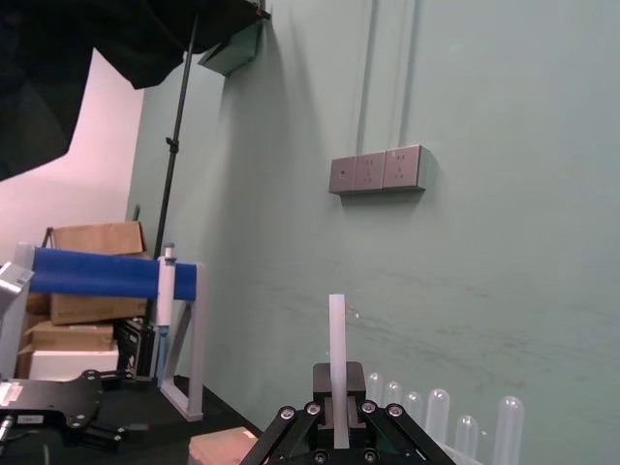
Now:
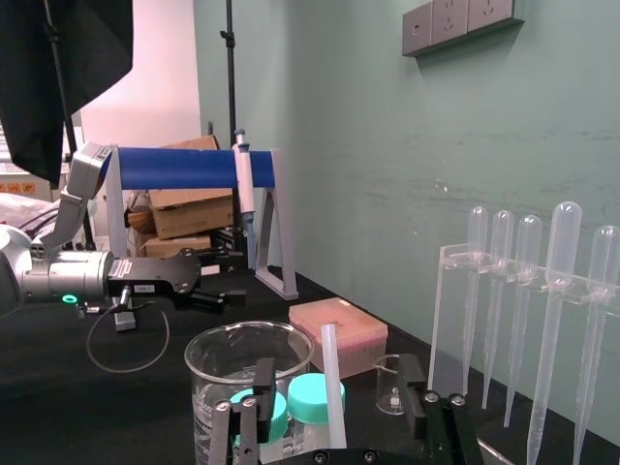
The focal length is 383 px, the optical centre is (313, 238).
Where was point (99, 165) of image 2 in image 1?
[17, 290]
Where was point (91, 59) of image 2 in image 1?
[24, 138]
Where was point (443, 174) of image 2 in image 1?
[356, 302]
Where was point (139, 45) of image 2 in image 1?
[79, 123]
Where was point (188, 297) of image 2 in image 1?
[81, 433]
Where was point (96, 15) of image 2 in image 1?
[42, 100]
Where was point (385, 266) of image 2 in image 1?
[295, 383]
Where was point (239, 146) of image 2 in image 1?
[166, 259]
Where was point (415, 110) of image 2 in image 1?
[336, 240]
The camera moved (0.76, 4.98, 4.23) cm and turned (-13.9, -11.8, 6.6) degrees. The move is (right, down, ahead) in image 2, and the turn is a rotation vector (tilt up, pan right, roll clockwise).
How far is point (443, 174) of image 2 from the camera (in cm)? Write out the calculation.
Same point in image 1: (356, 302)
Lens distortion: small
Corrected for the turn = (356, 302) rotated by (13.9, 11.8, -6.6) degrees = (440, 199)
Parallax in y = 199 - 174 = 25 px
Pixels from centre = 199 - 238 = -39 px
Depth = (focal length * move down - pixels from centre * move ahead) / parallax = (383 * 4.98 - (-39) * 4.23) / 25 = (1907.34 - (-164.97)) / 25 = 2072.31 / 25 = 82.9 cm
